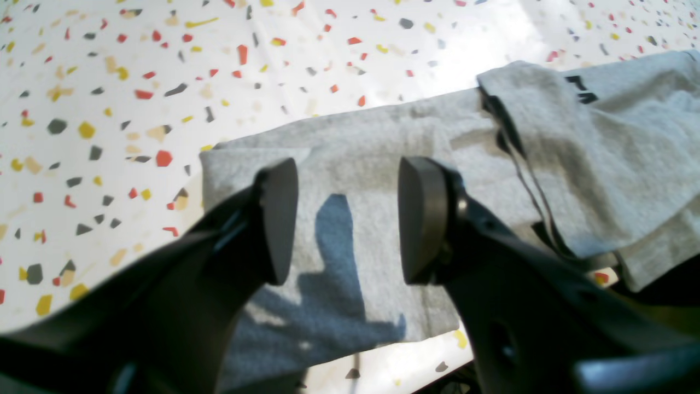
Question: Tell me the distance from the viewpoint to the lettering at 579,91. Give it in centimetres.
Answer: 26.0 cm.

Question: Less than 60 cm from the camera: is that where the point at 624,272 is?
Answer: Yes.

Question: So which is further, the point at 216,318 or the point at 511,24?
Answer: The point at 511,24.

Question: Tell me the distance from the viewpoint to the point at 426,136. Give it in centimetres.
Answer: 22.7 cm.

